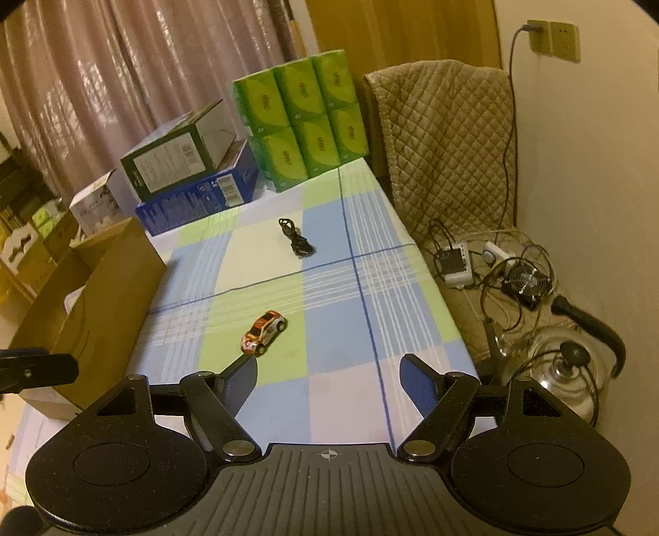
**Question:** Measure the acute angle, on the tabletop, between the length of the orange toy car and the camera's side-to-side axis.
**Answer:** 55°.

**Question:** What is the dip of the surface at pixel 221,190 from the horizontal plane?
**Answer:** 90°.

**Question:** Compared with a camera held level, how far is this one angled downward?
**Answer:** 40°.

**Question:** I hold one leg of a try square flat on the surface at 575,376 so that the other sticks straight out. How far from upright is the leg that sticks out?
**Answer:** 32°.

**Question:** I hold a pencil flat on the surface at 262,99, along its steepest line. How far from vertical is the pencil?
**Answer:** 2°.

